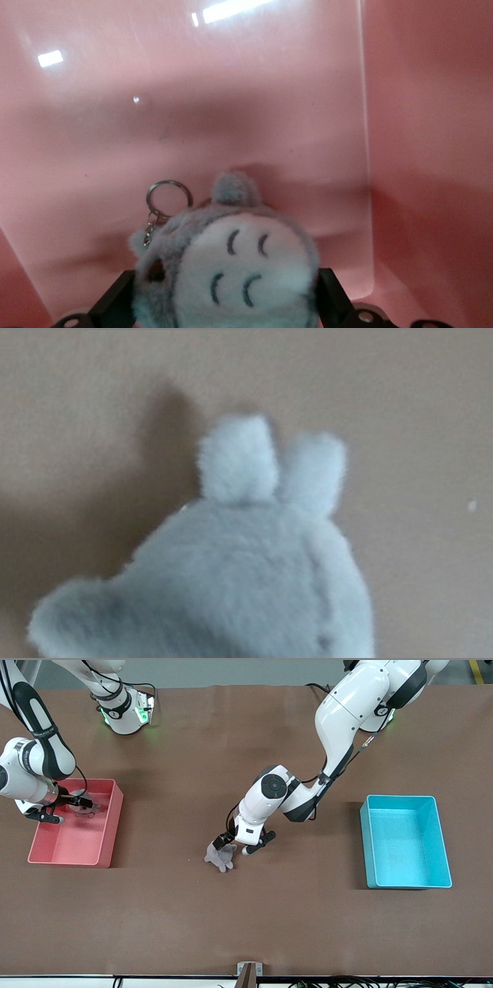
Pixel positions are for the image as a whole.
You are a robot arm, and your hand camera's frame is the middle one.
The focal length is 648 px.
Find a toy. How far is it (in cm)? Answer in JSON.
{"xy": [230, 652], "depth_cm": 15.7}
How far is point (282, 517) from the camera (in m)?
0.173
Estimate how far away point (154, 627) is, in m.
0.158
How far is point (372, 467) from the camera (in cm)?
23.5
